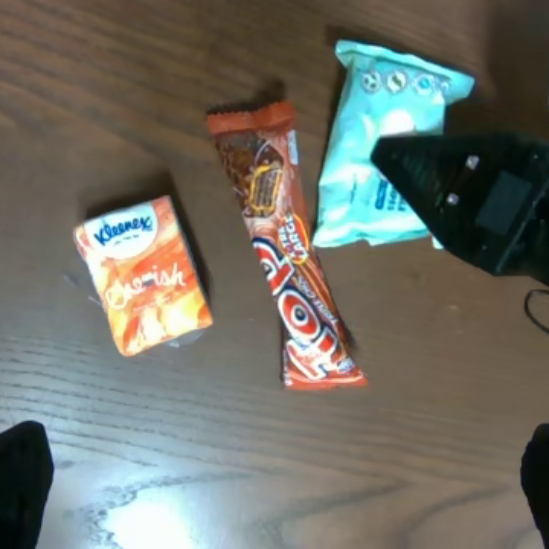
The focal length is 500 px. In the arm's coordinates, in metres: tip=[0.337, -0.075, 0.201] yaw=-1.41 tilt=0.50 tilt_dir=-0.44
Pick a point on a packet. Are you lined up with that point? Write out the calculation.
Packet: at (365, 180)
Where the gripper would land: (186, 324)
Error right in the picture ≈ 0.106 m
Error up in the picture ≈ 0.081 m
Picture right, in the arm's axes = (cos(yaw), sin(yaw)) = (cos(-1.41), sin(-1.41)) = (0.160, -0.987)
Picture up, in the arm's axes = (-sin(yaw), cos(yaw)) = (0.987, 0.160)
Move = error right · picture right + error up · picture up = 0.106 · (0.160, -0.987) + 0.081 · (0.987, 0.160) = (0.097, -0.092) m
Goal = tip + move = (0.337, -0.075) + (0.097, -0.092) = (0.434, -0.167) m
Length of the move = √(0.097² + (-0.092)²) = 0.134 m
Lined up (within 0.02 m)? 0.134 ≥ 0.02, so no
